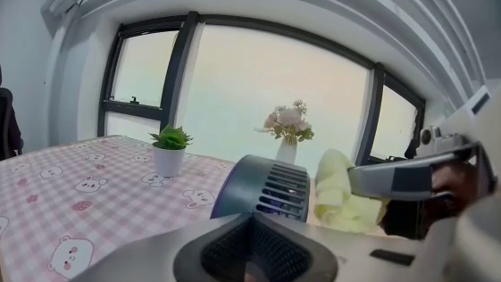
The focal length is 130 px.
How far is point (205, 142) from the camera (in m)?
1.072
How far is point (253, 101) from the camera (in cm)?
100.2
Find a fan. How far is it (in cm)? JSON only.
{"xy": [263, 187], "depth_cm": 12.4}
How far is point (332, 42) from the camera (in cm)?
83.9
